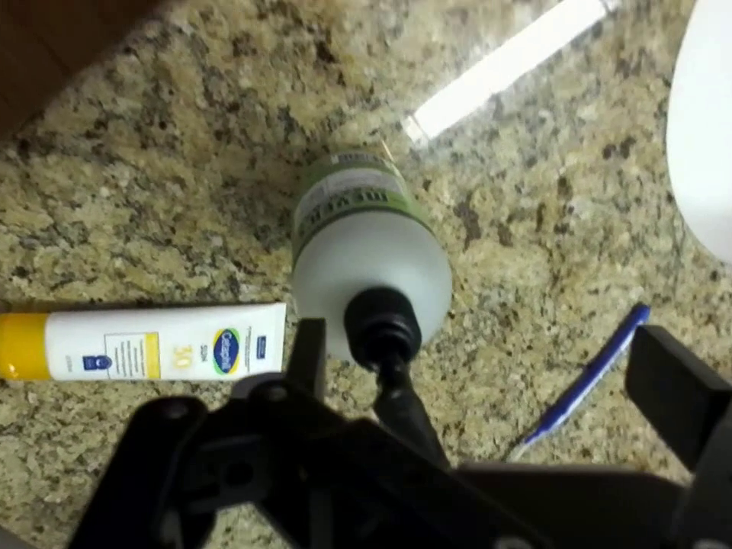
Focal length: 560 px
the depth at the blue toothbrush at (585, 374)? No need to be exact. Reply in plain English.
The depth of the blue toothbrush at (585, 374) is 41 centimetres.

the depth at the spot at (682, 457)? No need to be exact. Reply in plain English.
The depth of the spot at (682, 457) is 13 centimetres.

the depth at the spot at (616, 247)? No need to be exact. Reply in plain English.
The depth of the spot at (616, 247) is 37 centimetres.

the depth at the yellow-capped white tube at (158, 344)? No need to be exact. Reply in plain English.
The depth of the yellow-capped white tube at (158, 344) is 34 centimetres.

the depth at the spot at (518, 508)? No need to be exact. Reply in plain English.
The depth of the spot at (518, 508) is 9 centimetres.

